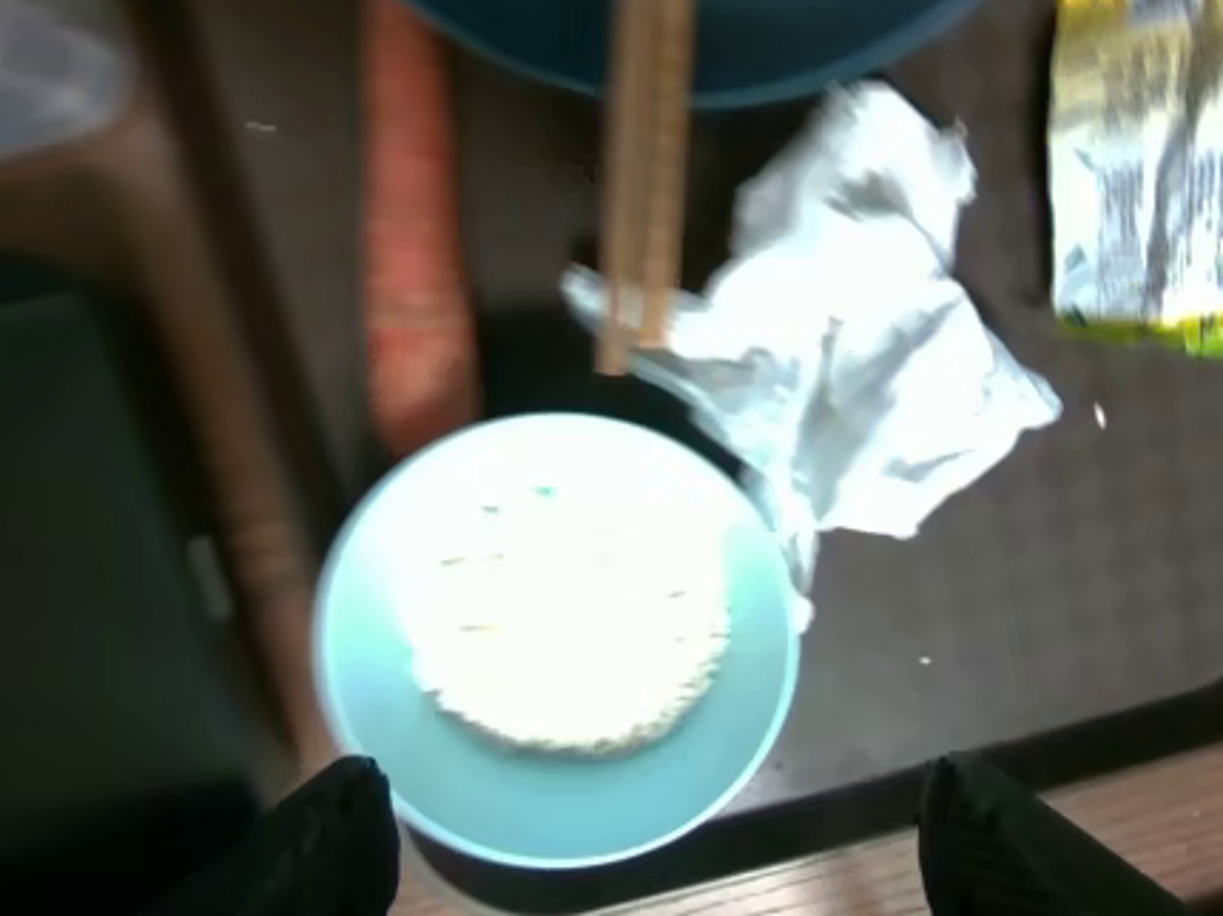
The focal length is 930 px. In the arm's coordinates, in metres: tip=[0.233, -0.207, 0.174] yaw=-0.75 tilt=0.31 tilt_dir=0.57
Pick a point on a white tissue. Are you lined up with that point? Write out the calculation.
White tissue: pixel (831, 359)
Going straight down, the gripper lands at: (595, 503)
Error right in the image ≈ 0.058 m
Error up in the image ≈ 0.042 m
Image right, in the arm's axes = (cos(yaw), sin(yaw)) = (cos(-0.75), sin(-0.75)) = (0.732, -0.682)
Image up, in the arm's axes = (-sin(yaw), cos(yaw)) = (0.682, 0.732)
Move = error right · image right + error up · image up = 0.058 · (0.732, -0.682) + 0.042 · (0.682, 0.732) = (0.071, -0.009) m
New position = tip + move = (0.233, -0.207) + (0.071, -0.009) = (0.304, -0.216) m
Length of the move = √(0.071² + (-0.009)²) = 0.072 m
Lined up (within 0.02 m)? 0.072 ≥ 0.02, so no
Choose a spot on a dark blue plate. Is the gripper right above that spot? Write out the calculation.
Dark blue plate: pixel (806, 24)
Going straight down, the gripper lands at: (595, 503)
Error right in the image ≈ 0.053 m
Error up in the image ≈ 0.127 m
Image right, in the arm's axes = (cos(yaw), sin(yaw)) = (cos(-0.75), sin(-0.75)) = (0.732, -0.682)
Image up, in the arm's axes = (-sin(yaw), cos(yaw)) = (0.682, 0.732)
Move = error right · image right + error up · image up = 0.053 · (0.732, -0.682) + 0.127 · (0.682, 0.732) = (0.125, 0.057) m
New position = tip + move = (0.233, -0.207) + (0.125, 0.057) = (0.358, -0.150) m
Length of the move = √(0.125² + 0.057²) = 0.137 m
Lined up (within 0.02 m)? 0.137 ≥ 0.02, so no
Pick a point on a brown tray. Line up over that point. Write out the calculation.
Brown tray: pixel (1104, 618)
Going straight down, the gripper lands at: (595, 503)
Error right in the image ≈ 0.160 m
Error up in the image ≈ -0.038 m
Image right, in the arm's axes = (cos(yaw), sin(yaw)) = (cos(-0.75), sin(-0.75)) = (0.732, -0.682)
Image up, in the arm's axes = (-sin(yaw), cos(yaw)) = (0.682, 0.732)
Move = error right · image right + error up · image up = 0.160 · (0.732, -0.682) + (-0.038) · (0.682, 0.732) = (0.091, -0.137) m
New position = tip + move = (0.233, -0.207) + (0.091, -0.137) = (0.324, -0.344) m
Length of the move = √(0.091² + (-0.137)²) = 0.164 m
Already lined up (within 0.02 m)? 0.164 ≥ 0.02, so no
